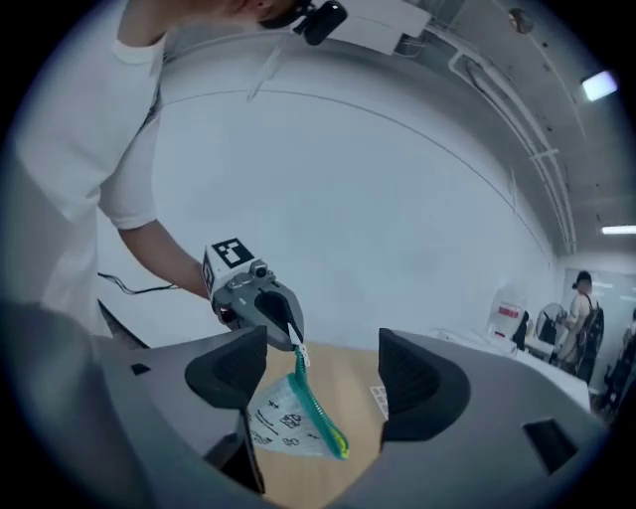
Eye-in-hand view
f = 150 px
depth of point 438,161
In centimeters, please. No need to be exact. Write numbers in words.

Seventy-nine centimetres

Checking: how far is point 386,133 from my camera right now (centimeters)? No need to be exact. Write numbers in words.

Seventy-six centimetres

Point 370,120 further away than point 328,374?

Yes

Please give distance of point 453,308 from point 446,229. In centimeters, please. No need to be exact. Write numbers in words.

Fifty-seven centimetres

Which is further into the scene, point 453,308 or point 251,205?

Point 453,308

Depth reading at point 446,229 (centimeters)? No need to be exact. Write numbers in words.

Eighty-one centimetres

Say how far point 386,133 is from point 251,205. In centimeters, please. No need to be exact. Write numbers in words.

Ninety-three centimetres

